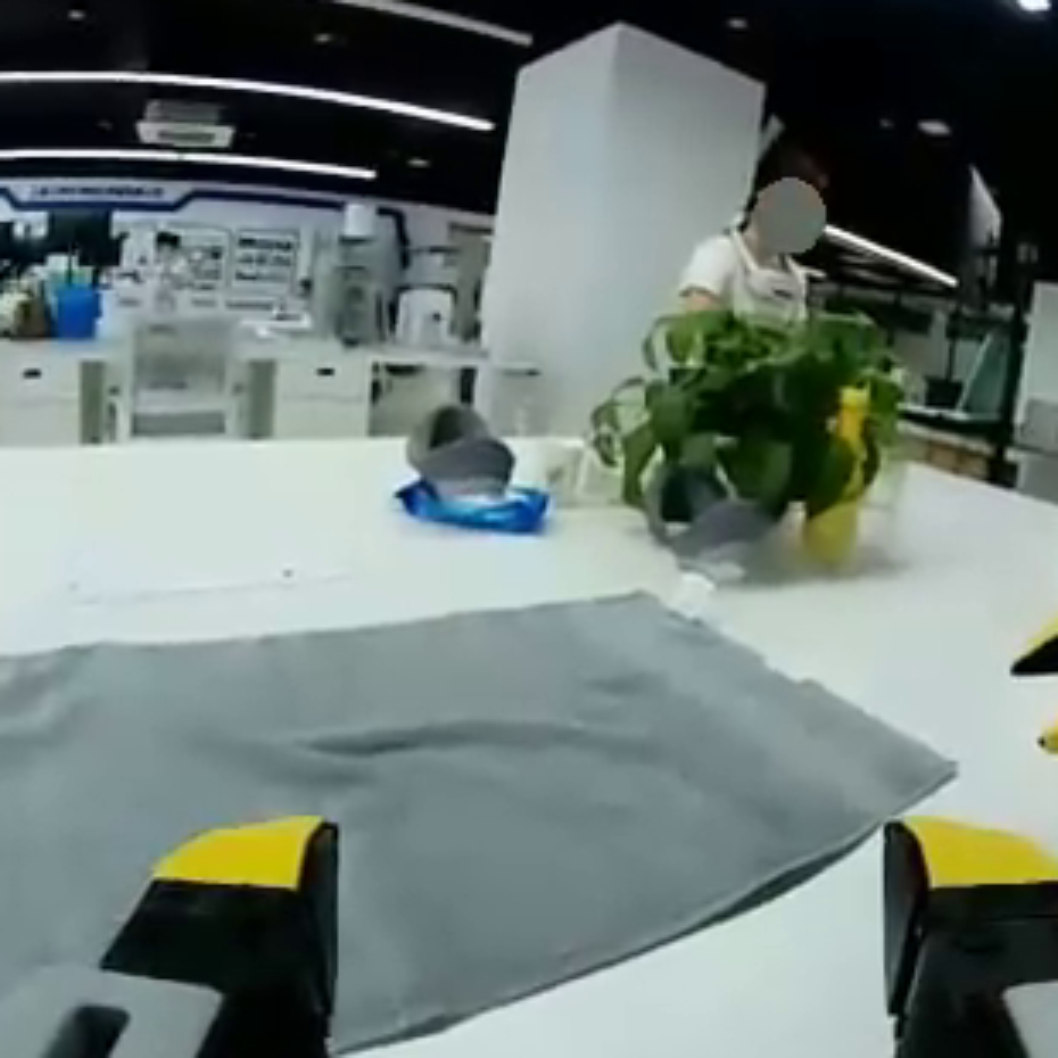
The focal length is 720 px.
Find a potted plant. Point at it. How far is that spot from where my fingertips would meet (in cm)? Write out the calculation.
Where the fingertips would meet: pixel (624, 776), depth ≈ 12.4 cm
Potted plant: pixel (738, 418), depth ≈ 80.9 cm
Forward = object depth - fingertip depth = 80.9 - 12.4 = 68.5 cm
Right of the fingertips ≈ 11.6 cm
Down from the fingertips ≈ -14.1 cm
Straight-line distance = √(forward² + right² + down²) = √(68.5² + 11.6² + (-14.1)²) = 70.9 cm
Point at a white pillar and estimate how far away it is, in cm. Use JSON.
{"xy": [633, 138], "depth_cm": 341.5}
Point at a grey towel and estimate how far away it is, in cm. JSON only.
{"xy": [554, 786], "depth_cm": 36.4}
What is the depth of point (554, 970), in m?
0.24
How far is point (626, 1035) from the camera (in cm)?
21.1
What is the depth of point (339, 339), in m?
3.25
